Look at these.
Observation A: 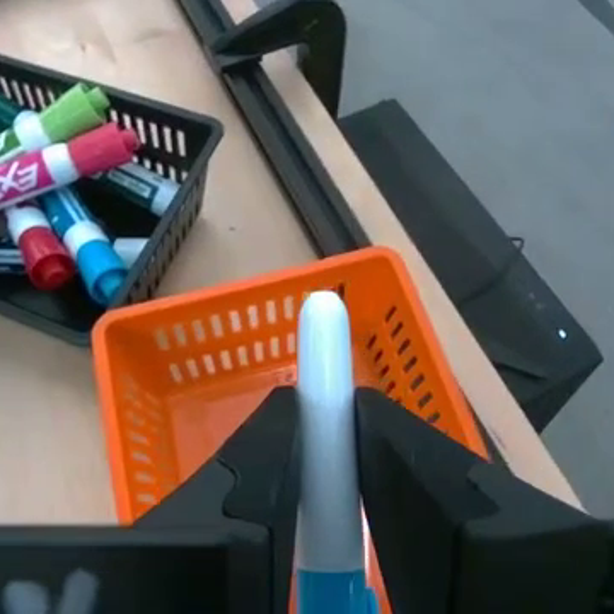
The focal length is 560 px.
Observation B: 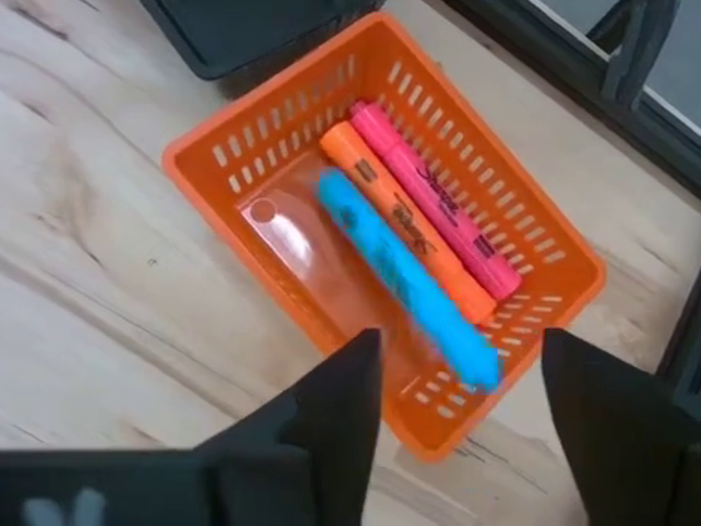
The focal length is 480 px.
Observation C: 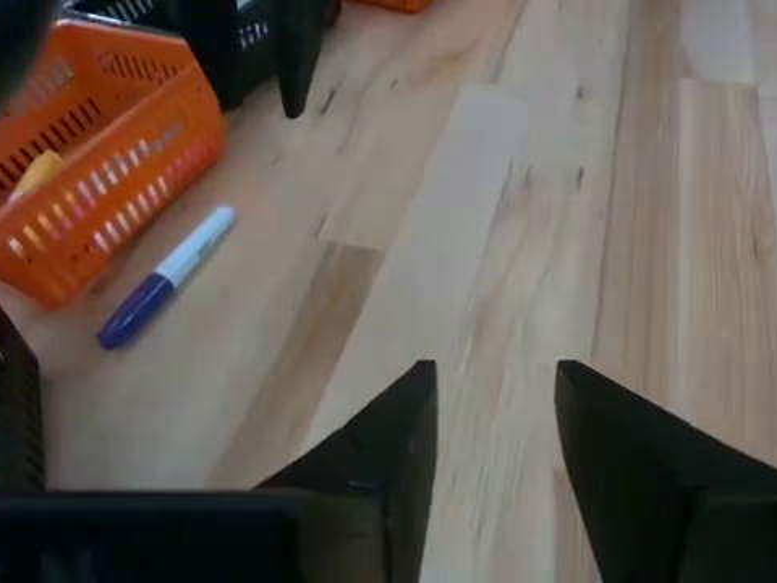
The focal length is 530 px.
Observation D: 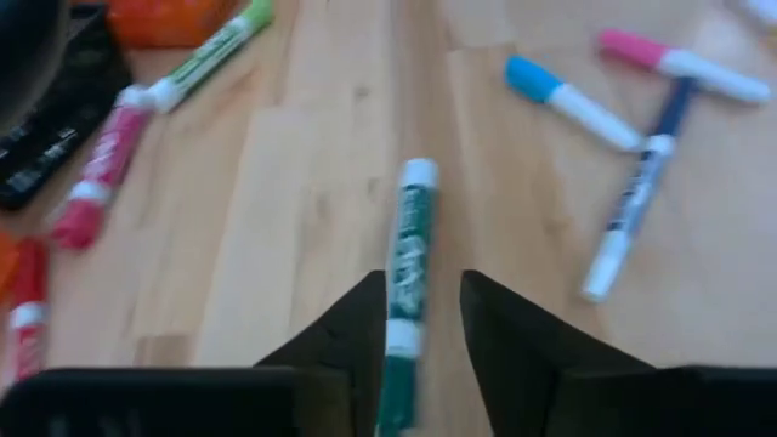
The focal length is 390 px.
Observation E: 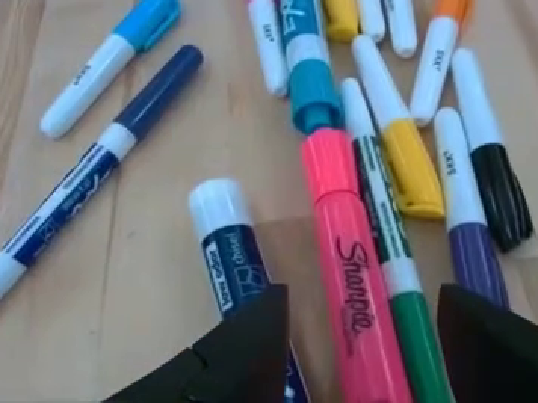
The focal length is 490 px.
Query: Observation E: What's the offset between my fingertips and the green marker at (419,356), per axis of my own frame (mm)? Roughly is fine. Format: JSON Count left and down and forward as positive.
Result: {"left_mm": -16, "down_mm": 24, "forward_mm": 17}
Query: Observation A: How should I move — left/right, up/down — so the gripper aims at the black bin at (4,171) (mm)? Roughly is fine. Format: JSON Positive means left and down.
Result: {"left_mm": 122, "down_mm": -29}
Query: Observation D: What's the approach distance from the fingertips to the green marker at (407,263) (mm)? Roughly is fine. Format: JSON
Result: {"answer_mm": 51}
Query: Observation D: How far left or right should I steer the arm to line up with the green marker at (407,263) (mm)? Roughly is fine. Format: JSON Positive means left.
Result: {"left_mm": 4}
